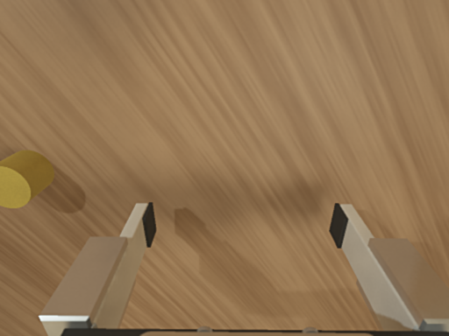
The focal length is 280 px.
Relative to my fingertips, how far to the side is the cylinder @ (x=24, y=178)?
left by 124 mm

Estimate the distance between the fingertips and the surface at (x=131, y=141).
83 mm

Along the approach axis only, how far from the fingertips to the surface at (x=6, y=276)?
16 mm

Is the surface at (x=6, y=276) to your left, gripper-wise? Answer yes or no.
yes

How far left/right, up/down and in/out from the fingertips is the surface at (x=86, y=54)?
left by 87 mm, up by 91 mm, forward by 25 mm

